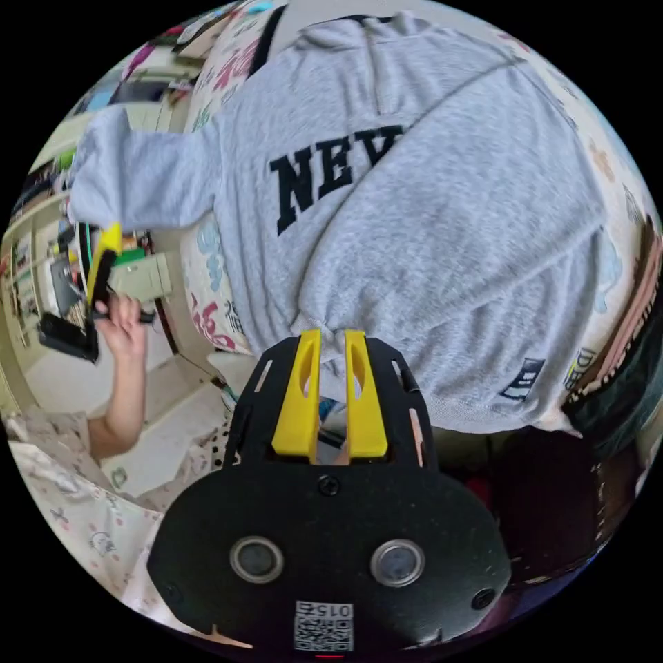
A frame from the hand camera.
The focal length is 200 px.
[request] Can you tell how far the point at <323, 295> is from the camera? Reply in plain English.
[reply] The point at <323, 295> lies at roughly 27.5 cm from the camera.
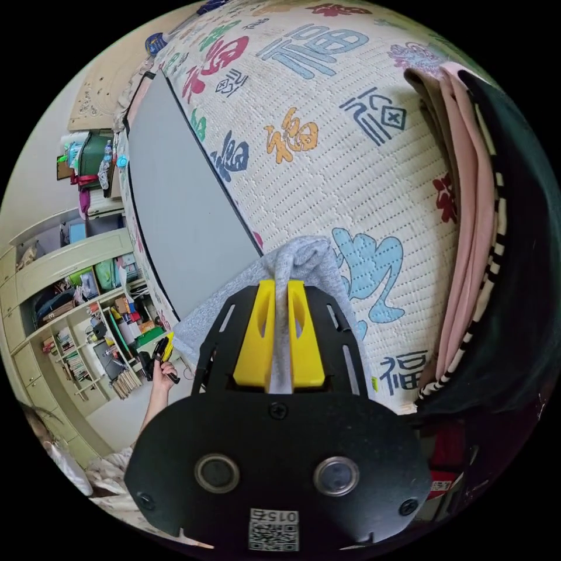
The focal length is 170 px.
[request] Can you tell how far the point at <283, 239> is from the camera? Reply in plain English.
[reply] The point at <283, 239> lies at roughly 20.7 cm from the camera.
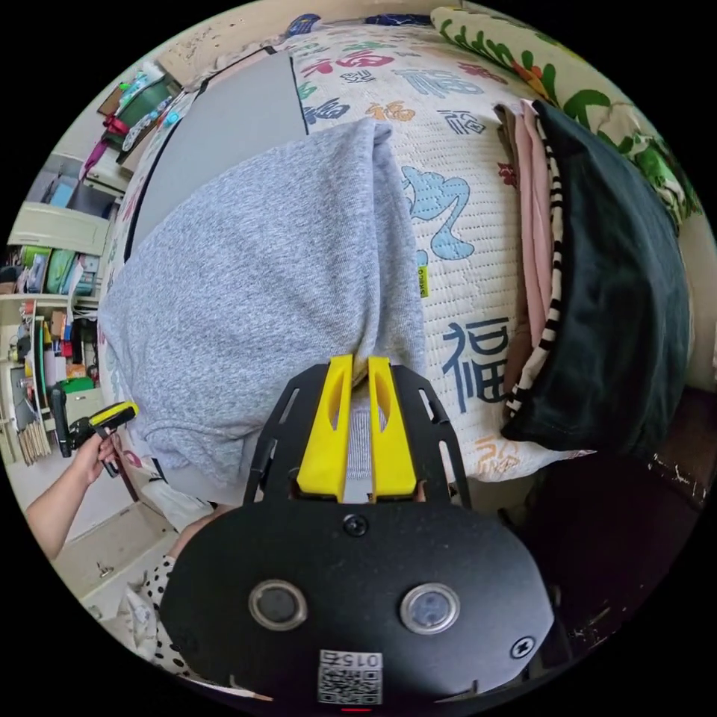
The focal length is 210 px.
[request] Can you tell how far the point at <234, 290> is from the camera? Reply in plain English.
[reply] The point at <234, 290> lies at roughly 16.4 cm from the camera.
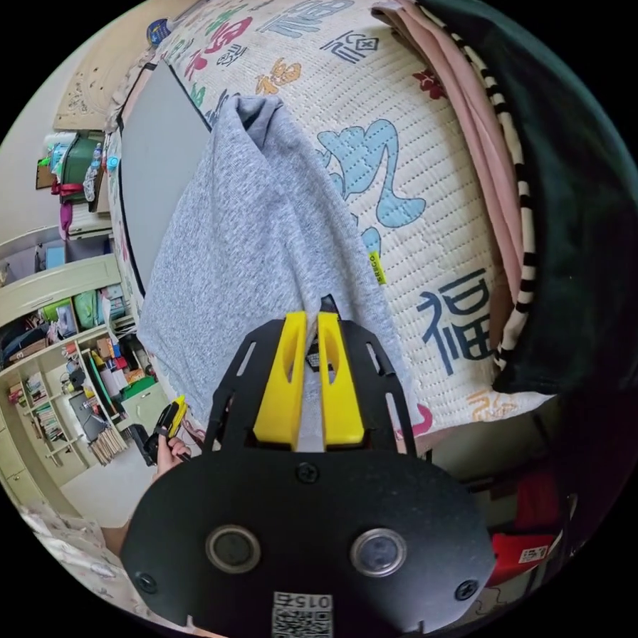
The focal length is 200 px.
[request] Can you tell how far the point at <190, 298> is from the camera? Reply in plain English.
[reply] The point at <190, 298> lies at roughly 27.1 cm from the camera.
